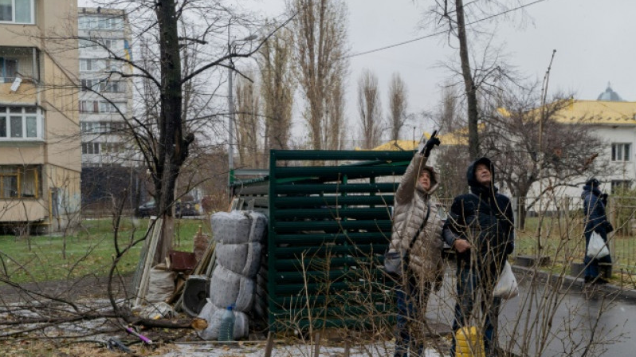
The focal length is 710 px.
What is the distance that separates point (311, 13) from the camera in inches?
1358

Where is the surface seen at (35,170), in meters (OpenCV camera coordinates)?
(-13.53, -0.40, 34.25)

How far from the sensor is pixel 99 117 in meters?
78.3

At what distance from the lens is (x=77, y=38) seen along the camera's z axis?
513 inches

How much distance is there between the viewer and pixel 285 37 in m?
33.2

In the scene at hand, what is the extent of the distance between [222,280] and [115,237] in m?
1.16

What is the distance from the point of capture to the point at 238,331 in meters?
7.33

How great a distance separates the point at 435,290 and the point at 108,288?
381cm

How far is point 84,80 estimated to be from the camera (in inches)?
548

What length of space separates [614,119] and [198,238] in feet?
138

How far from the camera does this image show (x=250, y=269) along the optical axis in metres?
7.38

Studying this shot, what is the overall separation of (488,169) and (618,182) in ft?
79.3

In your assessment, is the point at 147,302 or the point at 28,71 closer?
the point at 147,302

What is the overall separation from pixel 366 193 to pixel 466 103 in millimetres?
11112

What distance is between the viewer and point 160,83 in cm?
1299

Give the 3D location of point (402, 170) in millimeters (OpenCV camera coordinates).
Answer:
(880, -79, 7409)

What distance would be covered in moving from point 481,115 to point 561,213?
15437 millimetres

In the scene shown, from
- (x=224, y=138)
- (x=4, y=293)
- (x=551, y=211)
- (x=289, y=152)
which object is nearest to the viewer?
(x=551, y=211)

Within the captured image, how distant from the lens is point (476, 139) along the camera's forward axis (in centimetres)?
1709

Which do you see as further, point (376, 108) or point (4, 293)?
point (376, 108)

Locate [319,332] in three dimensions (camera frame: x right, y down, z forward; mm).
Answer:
(9, 1173, 5377)

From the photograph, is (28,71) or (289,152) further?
(28,71)

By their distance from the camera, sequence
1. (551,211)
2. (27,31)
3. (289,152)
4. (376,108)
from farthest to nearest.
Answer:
(376,108) → (27,31) → (289,152) → (551,211)
